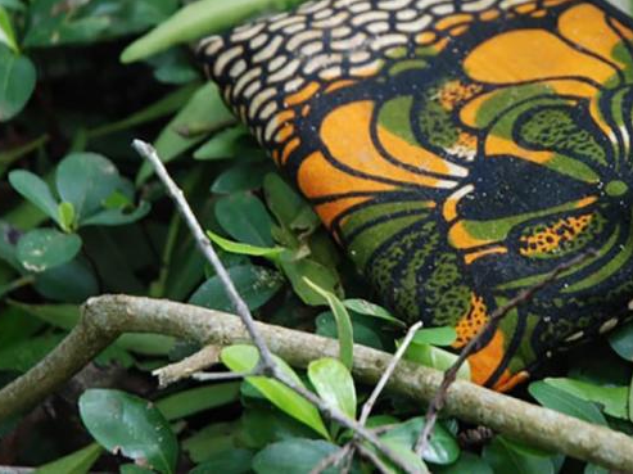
- how wide would u say the thin twig near (483, 341) is
- 0.004 metres
- Depth of the small purse near (487, 148) from the viewer?
- 0.688 metres
- what is distance between the thin twig near (483, 341) and the small purse near (487, 148)
- 0.090 metres
